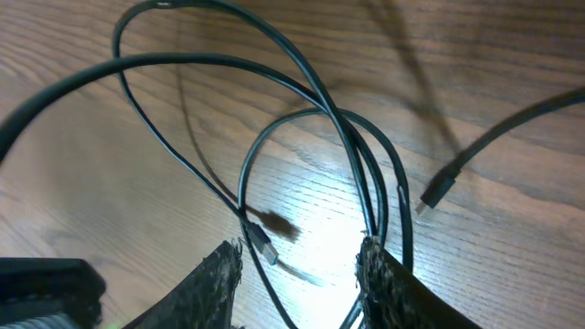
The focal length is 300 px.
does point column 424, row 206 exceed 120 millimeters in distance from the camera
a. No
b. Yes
b. Yes
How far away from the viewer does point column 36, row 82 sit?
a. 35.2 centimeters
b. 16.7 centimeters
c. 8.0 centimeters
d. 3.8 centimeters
a. 35.2 centimeters
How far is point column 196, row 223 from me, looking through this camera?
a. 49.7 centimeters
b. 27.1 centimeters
b. 27.1 centimeters
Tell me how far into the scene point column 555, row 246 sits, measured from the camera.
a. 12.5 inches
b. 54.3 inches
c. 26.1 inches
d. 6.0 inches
d. 6.0 inches
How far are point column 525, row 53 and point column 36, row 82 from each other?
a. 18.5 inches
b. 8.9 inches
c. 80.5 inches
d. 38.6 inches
a. 18.5 inches
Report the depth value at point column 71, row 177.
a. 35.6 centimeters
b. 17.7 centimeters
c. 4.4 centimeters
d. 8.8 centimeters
a. 35.6 centimeters
